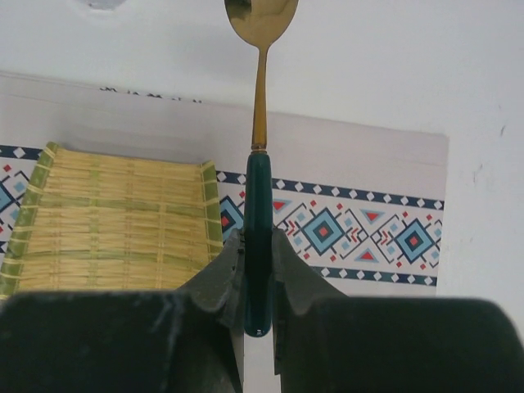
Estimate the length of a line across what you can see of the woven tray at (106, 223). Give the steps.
Physical size ≈ 14.7 cm
Edge pixels: (16, 221), (218, 209)
Size in the image = √((218 - 16)² + (221 - 209)²) = 202 px
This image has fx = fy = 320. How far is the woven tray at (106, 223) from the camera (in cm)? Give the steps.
Distance = focal length × physical size / size in the image = 320 × 14.7 / 202 = 23.3 cm
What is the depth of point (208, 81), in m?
0.285
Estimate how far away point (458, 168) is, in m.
0.332
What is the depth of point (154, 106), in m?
0.277
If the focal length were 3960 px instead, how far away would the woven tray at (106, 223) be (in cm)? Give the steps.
Distance = focal length × physical size / size in the image = 3960 × 14.7 / 202 = 288.2 cm
